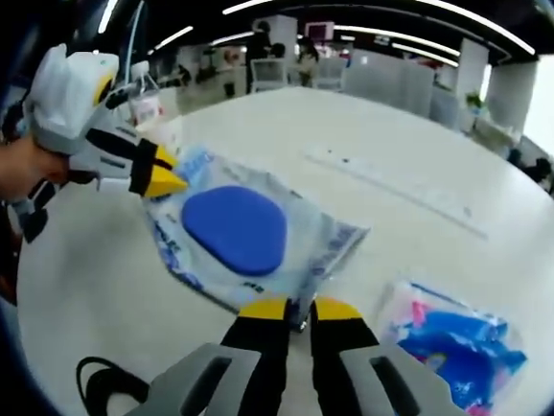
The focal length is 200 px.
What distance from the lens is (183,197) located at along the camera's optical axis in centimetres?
20.3

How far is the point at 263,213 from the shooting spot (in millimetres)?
179

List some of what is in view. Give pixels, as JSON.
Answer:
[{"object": "blue packet", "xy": [457, 345]}]

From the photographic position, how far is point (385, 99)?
802mm

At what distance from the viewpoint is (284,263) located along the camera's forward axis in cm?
15.0

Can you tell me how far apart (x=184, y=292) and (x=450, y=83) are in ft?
18.577

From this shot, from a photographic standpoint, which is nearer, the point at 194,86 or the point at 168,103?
the point at 168,103

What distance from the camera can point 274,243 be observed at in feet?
0.520

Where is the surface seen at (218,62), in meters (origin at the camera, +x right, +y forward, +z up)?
(-1.543, 3.918, 3.541)

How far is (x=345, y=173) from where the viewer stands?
0.834ft

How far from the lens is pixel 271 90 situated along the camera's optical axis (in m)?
0.752

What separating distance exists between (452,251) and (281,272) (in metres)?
0.177

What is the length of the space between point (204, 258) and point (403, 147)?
1.256 ft

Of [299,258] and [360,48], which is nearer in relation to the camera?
[299,258]

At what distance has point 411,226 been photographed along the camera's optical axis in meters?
0.179

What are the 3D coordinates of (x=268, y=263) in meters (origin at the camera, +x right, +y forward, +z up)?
(-0.006, 0.147, -0.041)

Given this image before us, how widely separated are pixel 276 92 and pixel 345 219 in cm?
69.8

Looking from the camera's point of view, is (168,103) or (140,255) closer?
(140,255)
